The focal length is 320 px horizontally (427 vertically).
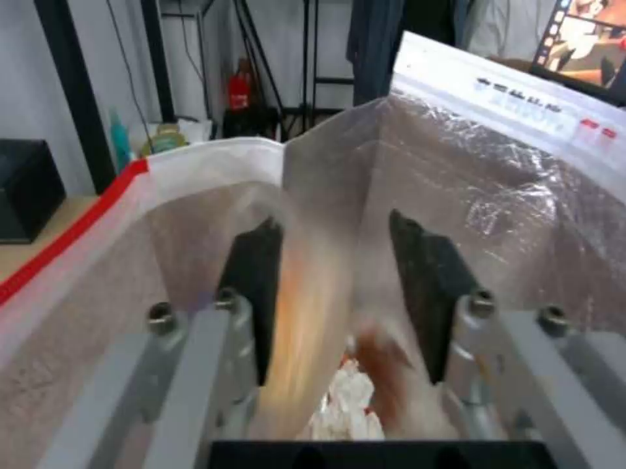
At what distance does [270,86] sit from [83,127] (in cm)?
221.4

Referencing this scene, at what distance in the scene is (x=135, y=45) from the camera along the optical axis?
112.6 centimetres

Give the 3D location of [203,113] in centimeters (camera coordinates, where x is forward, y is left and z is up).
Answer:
(175.1, 61.5, 50.4)

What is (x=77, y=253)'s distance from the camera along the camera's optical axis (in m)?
0.162

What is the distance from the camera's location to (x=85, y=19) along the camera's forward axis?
833 millimetres

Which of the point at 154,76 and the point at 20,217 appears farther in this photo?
the point at 154,76

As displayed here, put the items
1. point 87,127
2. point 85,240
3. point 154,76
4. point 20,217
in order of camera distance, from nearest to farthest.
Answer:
point 85,240
point 20,217
point 87,127
point 154,76

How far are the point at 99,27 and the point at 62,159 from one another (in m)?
0.322

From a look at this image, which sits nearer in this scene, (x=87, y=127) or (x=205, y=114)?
(x=87, y=127)

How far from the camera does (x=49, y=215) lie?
0.611 meters

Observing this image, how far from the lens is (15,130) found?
2.140ft

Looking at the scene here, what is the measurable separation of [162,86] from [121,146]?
1.311ft

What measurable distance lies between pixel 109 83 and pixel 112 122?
13.9 cm

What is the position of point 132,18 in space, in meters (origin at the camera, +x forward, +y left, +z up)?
(1.096, 0.632, 0.566)

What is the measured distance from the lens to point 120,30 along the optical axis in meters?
1.020

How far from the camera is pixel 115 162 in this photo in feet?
2.976

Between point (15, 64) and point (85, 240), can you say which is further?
point (15, 64)

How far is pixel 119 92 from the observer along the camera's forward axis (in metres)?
1.009

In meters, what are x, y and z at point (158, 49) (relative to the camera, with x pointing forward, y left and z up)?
(1.153, 0.571, 0.509)

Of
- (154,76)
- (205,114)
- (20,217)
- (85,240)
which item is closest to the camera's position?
(85,240)

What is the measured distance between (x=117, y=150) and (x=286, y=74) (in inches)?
83.38

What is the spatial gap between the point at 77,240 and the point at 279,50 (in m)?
2.808

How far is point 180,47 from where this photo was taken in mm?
1578
